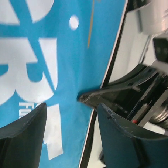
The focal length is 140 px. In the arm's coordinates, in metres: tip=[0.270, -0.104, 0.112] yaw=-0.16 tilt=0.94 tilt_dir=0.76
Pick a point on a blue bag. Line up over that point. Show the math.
Blue bag: at (28, 55)
Where the gripper would land: (37, 94)
Gap right in the image ≈ -0.012 m
Gap up in the image ≈ 0.055 m
Image right, in the arm's axes = (cos(yaw), sin(yaw)) = (cos(-0.16), sin(-0.16)) = (0.987, -0.159)
Image up, in the arm's axes = (-sin(yaw), cos(yaw)) = (0.159, 0.987)
Move = gap right × image right + gap up × image up = -0.012 × (0.987, -0.159) + 0.055 × (0.159, 0.987) = (-0.003, 0.056) m
Goal = tip + move = (0.270, -0.104) + (-0.003, 0.056) = (0.267, -0.048) m
Distance to move = √((-0.003)² + 0.056²) = 0.056 m
Lined up already (within 0.02 m)? 0.056 ≥ 0.02, so no
